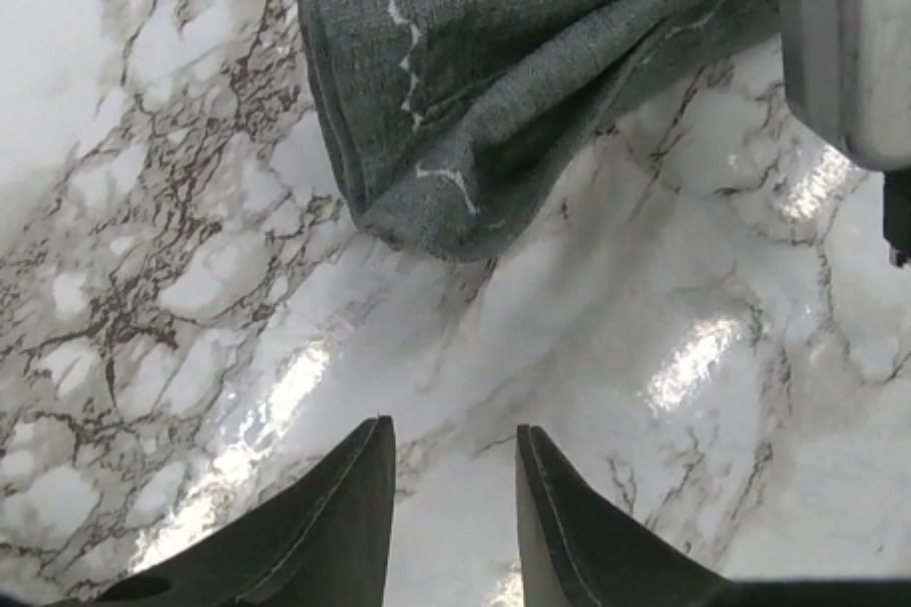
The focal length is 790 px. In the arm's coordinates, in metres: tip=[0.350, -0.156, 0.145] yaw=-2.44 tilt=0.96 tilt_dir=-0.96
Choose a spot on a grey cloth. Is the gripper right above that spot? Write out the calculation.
Grey cloth: pixel (468, 64)
Where the gripper would land: (419, 428)
Error right in the image ≈ 0.010 m
Error up in the image ≈ 0.103 m
Image right, in the arm's axes = (cos(yaw), sin(yaw)) = (cos(-2.44), sin(-2.44)) = (-0.764, -0.645)
Image up, in the arm's axes = (-sin(yaw), cos(yaw)) = (0.645, -0.764)
Move = error right × image right + error up × image up = 0.010 × (-0.764, -0.645) + 0.103 × (0.645, -0.764) = (0.059, -0.085) m
Goal = tip + move = (0.350, -0.156) + (0.059, -0.085) = (0.409, -0.241) m
Distance to move = √(0.059² + (-0.085)²) = 0.103 m
Lined up (within 0.02 m)? 0.103 ≥ 0.02, so no
